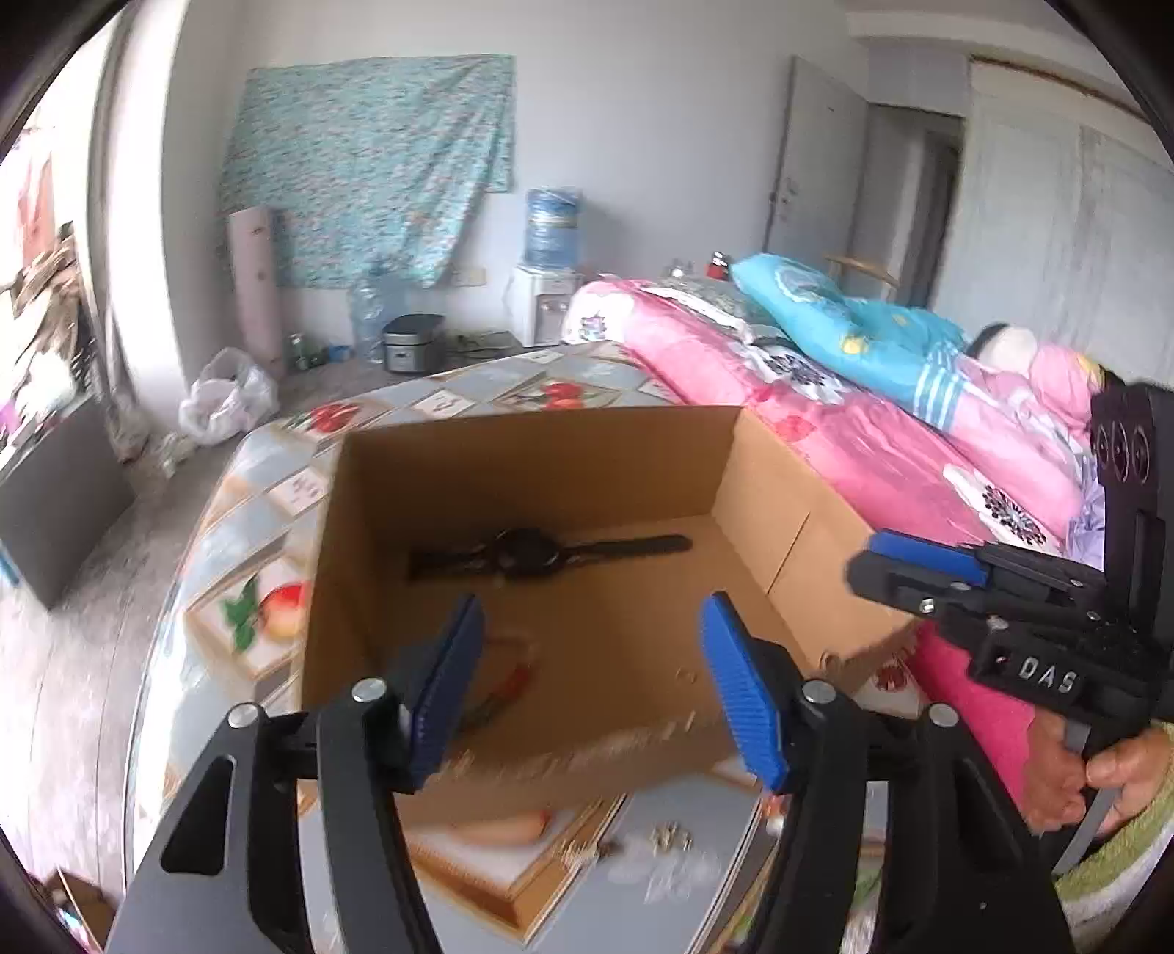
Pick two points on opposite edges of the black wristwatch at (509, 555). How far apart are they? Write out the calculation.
Real span ≈ 20.2 cm
Opposite edges: (410, 555), (668, 555)
Span in the image = 668 - 410 = 258 px
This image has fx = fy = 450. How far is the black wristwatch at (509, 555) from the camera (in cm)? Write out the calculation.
Distance = focal length × real span / span in the image = 450 × 20.2 / 258 = 35.2 cm
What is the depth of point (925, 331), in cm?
92.0
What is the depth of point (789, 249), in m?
2.209
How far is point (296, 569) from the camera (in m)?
0.300
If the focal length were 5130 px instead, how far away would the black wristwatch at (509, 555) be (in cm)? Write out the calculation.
Distance = focal length × real span / span in the image = 5130 × 20.2 / 258 = 401.7 cm
